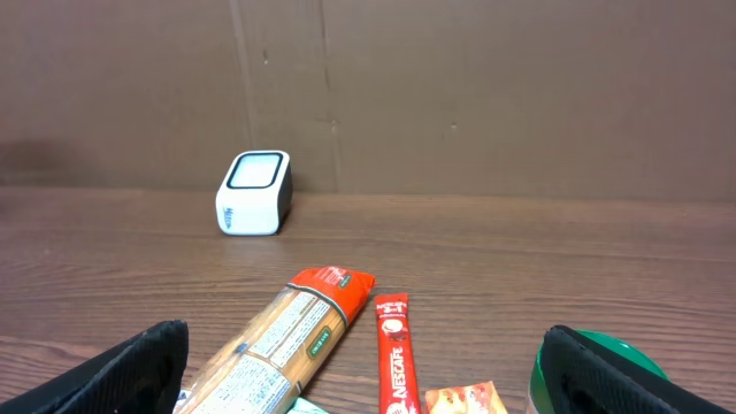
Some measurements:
<question>Can you see whether the white barcode scanner at (257, 190) or the small orange packet at (466, 397) is farther from the camera?</question>
<answer>the white barcode scanner</answer>
<question>Does the white barcode scanner at (257, 190) fit in 0.08 m of space side to side? Answer yes or no.</question>
<answer>no</answer>
<question>Estimate, in the real 3D scene, the distance from the white barcode scanner at (257, 190) to the small orange packet at (466, 397).</question>
<answer>roughly 0.376 m</answer>
